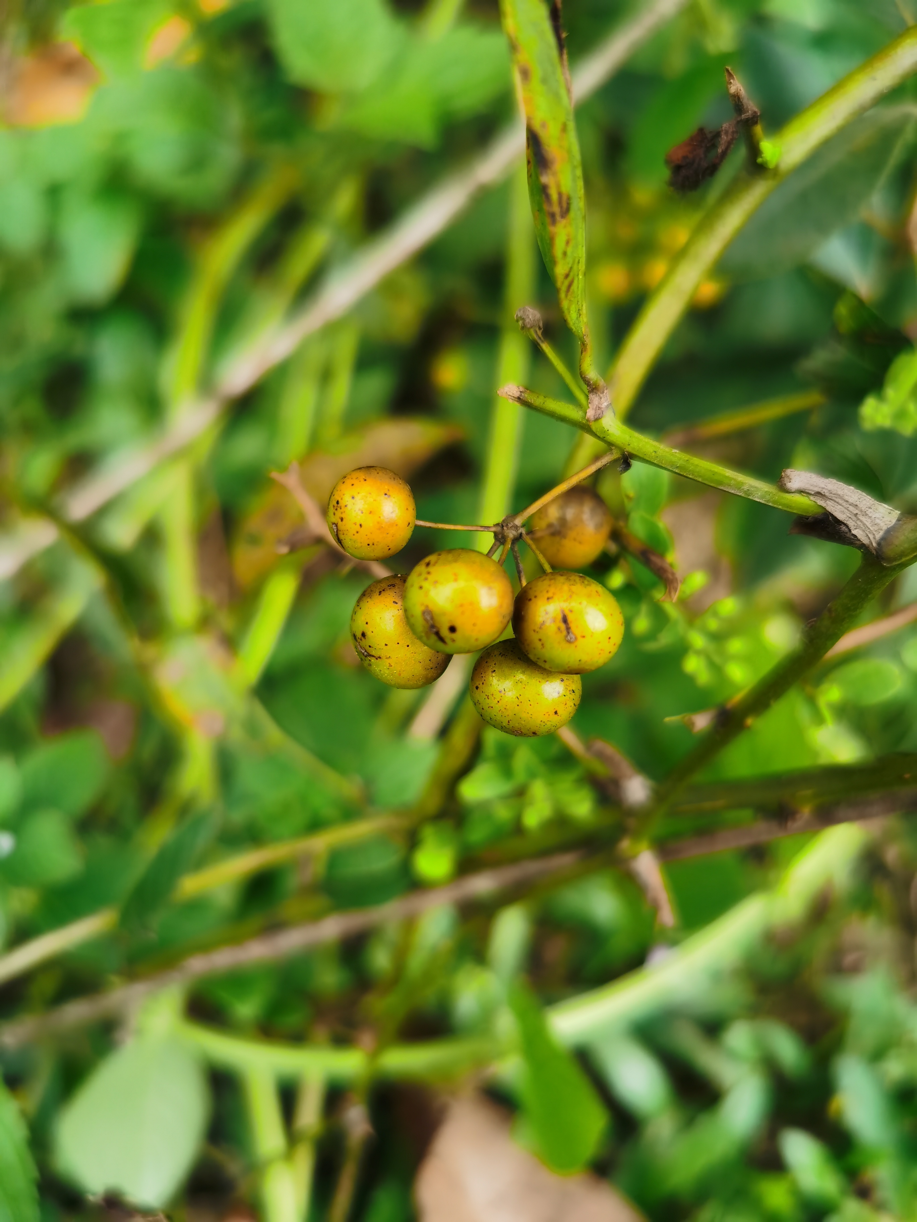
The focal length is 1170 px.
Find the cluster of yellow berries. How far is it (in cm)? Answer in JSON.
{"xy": [482, 604], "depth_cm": 10.2}
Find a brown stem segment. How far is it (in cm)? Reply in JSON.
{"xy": [565, 486], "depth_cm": 10.7}
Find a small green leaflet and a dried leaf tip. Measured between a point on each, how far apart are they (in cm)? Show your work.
Small green leaflet: pixel (556, 1093), depth ≈ 16.7 cm
Dried leaf tip: pixel (845, 506), depth ≈ 10.5 cm
Offset across the image ≈ 8.1 cm
Depth offset = 16.7 - 10.5 = 6.2 cm
Straight-line distance = √(offset across the image² + depth offset²) = √(8.1² + 6.2²) = 10.2 cm
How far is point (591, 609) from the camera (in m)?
0.105
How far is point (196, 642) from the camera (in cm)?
22.1
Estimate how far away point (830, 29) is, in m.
0.197
